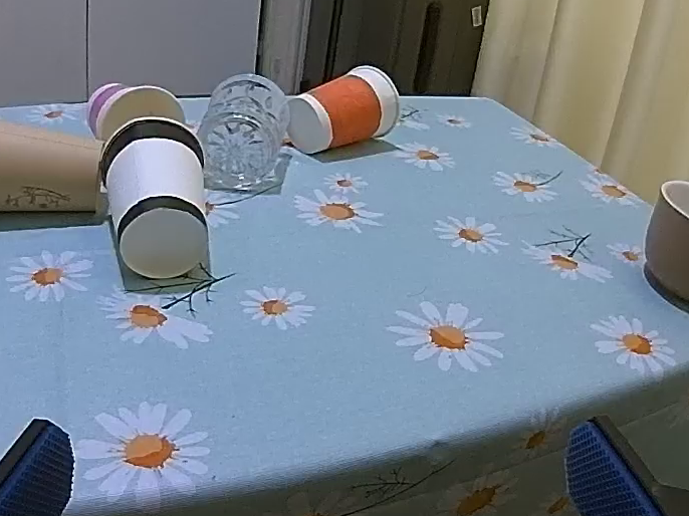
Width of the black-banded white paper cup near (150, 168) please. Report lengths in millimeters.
61 millimeters.
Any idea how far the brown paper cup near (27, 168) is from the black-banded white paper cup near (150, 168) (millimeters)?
100 millimeters.
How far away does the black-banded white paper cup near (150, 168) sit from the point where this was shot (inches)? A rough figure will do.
14 inches.
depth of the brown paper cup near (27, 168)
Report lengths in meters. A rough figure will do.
0.39 meters.
